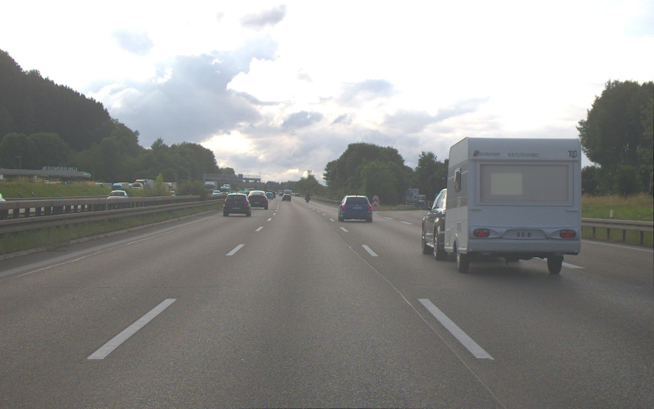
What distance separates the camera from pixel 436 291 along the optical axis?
59.0 ft

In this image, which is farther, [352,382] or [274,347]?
[274,347]

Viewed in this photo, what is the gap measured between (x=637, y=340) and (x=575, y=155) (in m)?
7.61

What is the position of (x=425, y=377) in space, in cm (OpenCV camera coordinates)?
(84, 146, 969)

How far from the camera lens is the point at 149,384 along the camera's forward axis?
934 cm

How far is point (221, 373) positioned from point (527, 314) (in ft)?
19.7

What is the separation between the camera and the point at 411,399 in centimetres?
868

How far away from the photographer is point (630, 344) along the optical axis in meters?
11.9

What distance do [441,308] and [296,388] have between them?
641 cm

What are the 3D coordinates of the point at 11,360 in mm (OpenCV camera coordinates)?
(-2839, 1436, 10558)

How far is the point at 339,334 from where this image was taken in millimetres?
12675

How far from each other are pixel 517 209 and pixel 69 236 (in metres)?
16.2

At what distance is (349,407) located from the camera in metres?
8.42

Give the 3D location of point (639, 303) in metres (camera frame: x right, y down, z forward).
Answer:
(4.37, 1.43, 16.24)

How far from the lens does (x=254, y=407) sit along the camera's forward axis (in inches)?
332

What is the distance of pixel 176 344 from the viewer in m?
11.7

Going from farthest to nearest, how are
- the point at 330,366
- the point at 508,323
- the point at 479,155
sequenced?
the point at 479,155 → the point at 508,323 → the point at 330,366

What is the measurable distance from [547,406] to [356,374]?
80.8 inches

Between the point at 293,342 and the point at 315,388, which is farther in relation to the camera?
the point at 293,342

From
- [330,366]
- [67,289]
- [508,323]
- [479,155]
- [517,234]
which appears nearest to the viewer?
[330,366]

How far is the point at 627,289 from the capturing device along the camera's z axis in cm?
1874

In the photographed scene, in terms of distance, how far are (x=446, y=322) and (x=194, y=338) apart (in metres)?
3.18

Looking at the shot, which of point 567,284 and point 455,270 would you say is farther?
point 455,270
